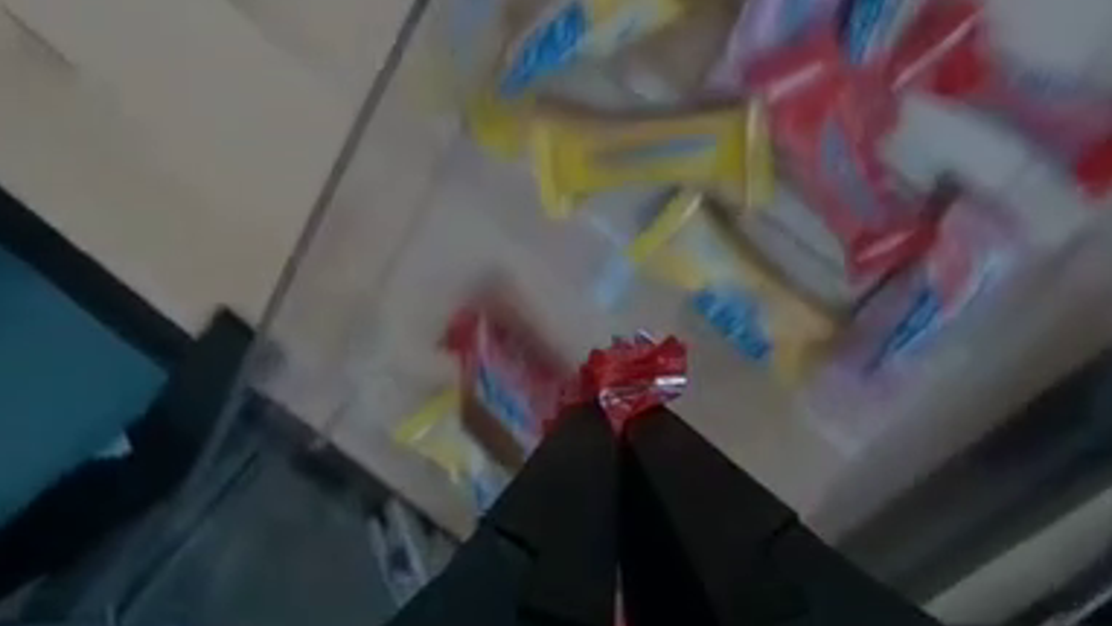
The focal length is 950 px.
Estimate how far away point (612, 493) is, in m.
0.080
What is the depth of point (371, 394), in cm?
30.7
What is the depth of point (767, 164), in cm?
23.6
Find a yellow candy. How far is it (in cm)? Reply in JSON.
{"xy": [691, 251], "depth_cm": 25.8}
